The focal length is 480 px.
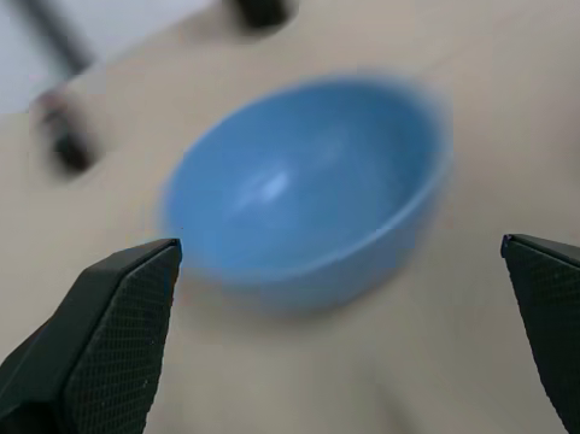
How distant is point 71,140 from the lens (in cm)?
41.0

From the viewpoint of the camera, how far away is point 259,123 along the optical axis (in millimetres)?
279

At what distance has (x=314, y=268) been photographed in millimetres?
180

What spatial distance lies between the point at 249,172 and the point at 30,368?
0.742 feet

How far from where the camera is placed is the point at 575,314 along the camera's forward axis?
76 millimetres

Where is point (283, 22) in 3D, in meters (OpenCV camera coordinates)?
(-0.006, -0.208, 0.504)

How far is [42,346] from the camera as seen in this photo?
2.46 inches

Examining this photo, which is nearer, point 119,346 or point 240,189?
point 119,346

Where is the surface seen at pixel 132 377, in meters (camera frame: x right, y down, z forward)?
(-0.025, 0.025, 0.075)

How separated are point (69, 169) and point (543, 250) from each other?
1.416ft

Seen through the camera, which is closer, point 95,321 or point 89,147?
point 95,321

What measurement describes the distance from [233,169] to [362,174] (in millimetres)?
74

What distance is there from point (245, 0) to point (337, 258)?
1.274ft

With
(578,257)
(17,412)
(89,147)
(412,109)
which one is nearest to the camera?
(17,412)

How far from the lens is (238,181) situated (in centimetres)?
27.8

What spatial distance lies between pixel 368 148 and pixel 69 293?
0.216 meters

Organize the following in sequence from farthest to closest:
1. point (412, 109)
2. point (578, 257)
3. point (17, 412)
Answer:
point (412, 109)
point (578, 257)
point (17, 412)

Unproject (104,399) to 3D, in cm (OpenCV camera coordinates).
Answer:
(-2.5, 2.5, 6.6)

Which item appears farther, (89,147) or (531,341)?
(89,147)

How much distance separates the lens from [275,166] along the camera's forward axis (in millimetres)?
286

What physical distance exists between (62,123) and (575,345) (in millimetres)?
461

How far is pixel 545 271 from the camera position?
85 millimetres

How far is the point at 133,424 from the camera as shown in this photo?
0.244ft
